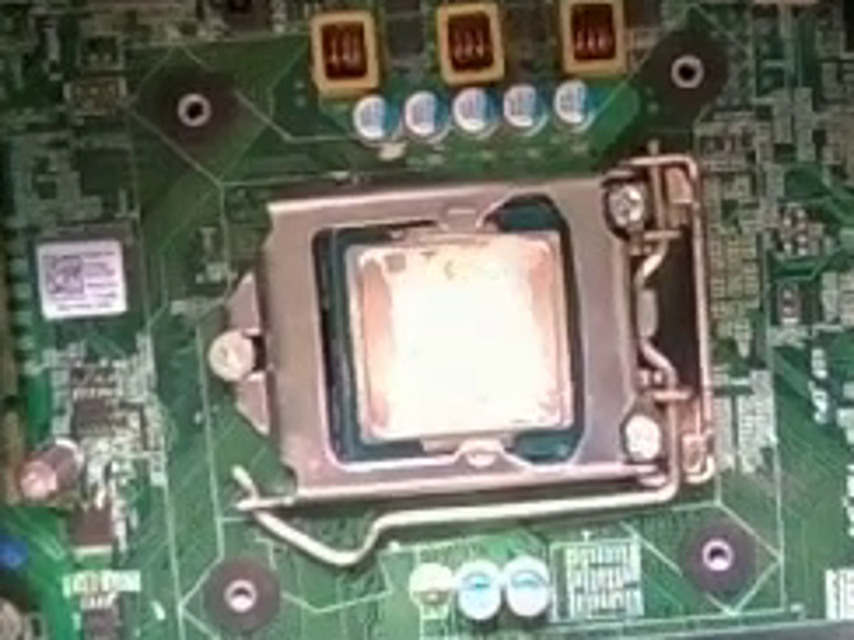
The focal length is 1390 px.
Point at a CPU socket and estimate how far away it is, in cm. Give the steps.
Pixel: (488, 344)
Opposite edges: (235, 390), (705, 338)
Apparent size = √((705 − 235)² + (390 − 338)²) = 473 px
True size ≈ 7.2 cm
Distance from the camera = focal length × true size / apparent size = 1390 × 7.2 / 473 = 21.2 cm
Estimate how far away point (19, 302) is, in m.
0.214
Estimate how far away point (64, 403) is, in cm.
21.5
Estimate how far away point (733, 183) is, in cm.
21.3
